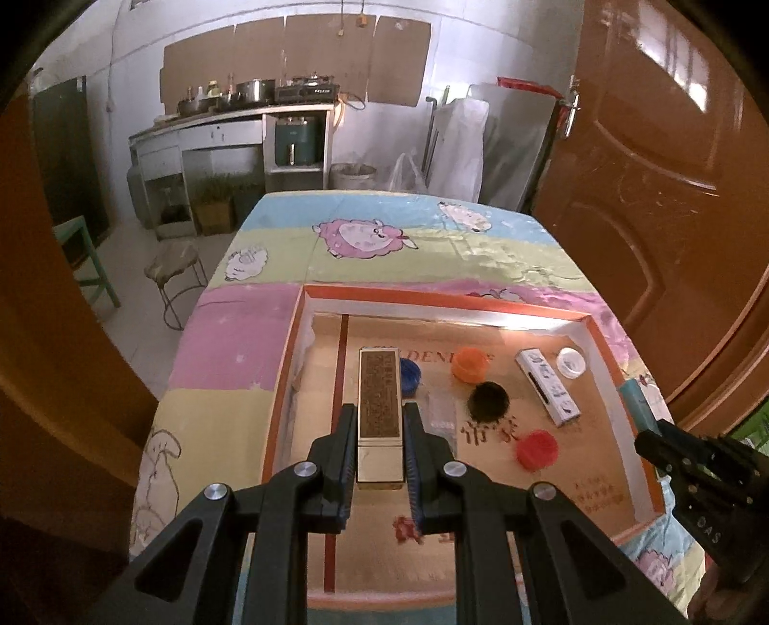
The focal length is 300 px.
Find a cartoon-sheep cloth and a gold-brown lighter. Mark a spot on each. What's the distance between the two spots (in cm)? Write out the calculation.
Cartoon-sheep cloth: pixel (365, 238), depth ~ 36.7 cm
Gold-brown lighter: pixel (380, 409), depth ~ 11.3 cm
Difference across the image ~ 15.6 cm
Depth difference = 36.7 - 11.3 = 25.4 cm
Total distance = sqrt(difference across the image**2 + depth difference**2) = sqrt(15.6**2 + 25.4**2) = 29.8 cm
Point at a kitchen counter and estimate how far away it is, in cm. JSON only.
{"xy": [241, 120], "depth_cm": 105.0}
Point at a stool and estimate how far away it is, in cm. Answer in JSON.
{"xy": [176, 269], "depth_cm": 87.5}
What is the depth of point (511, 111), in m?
1.08
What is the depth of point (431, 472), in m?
0.07
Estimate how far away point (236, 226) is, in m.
1.55
